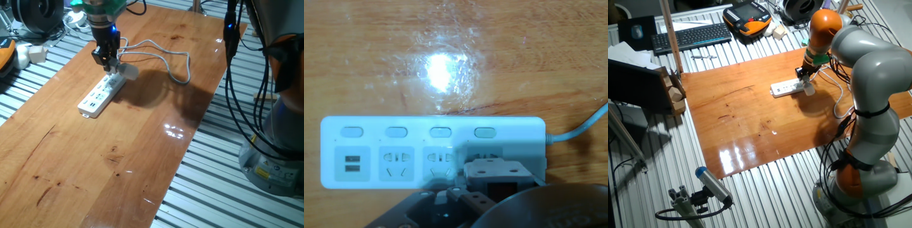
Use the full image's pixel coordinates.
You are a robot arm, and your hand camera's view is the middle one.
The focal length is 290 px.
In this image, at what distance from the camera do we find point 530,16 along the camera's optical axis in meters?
0.30

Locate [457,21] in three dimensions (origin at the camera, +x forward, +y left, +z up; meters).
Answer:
(0.301, -0.002, 0.097)

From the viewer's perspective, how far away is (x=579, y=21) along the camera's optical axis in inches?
11.99

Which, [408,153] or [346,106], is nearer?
[408,153]

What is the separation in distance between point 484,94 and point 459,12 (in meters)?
0.09

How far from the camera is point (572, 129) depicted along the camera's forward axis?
30.7 cm

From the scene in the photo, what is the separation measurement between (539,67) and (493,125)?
0.284 ft

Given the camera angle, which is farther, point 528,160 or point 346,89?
point 346,89

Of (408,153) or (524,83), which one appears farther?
(524,83)

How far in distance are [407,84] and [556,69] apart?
0.517 ft

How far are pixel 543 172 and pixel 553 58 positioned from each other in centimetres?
11.9

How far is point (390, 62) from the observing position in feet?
0.98

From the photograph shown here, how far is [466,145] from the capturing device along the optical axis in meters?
0.27

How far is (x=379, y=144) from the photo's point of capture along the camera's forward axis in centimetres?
27.0

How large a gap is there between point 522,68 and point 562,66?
0.04 meters

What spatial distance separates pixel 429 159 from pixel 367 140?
6.2 centimetres

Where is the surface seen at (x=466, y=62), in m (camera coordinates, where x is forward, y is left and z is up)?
(0.302, -0.011, 0.054)

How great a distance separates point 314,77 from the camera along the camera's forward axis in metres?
0.30

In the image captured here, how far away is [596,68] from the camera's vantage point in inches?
12.05

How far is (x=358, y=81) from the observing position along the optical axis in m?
0.30

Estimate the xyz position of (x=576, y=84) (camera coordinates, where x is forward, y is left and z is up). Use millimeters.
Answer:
(306, -126, 31)
